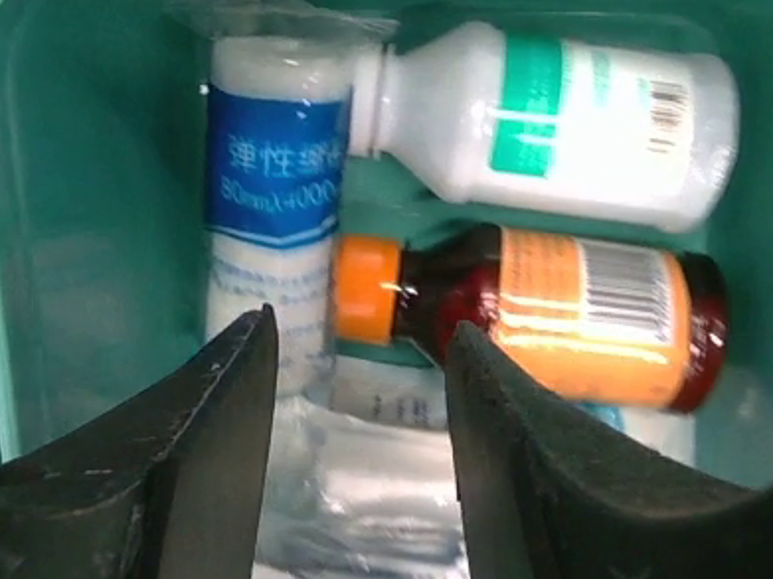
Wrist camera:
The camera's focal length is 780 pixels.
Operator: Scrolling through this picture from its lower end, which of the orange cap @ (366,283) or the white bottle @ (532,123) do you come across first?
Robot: The orange cap.
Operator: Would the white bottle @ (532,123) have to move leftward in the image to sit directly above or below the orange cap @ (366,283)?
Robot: Yes.
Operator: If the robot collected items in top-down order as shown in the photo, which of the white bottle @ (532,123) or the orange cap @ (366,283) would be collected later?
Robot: The orange cap.
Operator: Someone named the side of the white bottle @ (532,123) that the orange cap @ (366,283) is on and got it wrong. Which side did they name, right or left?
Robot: Right.
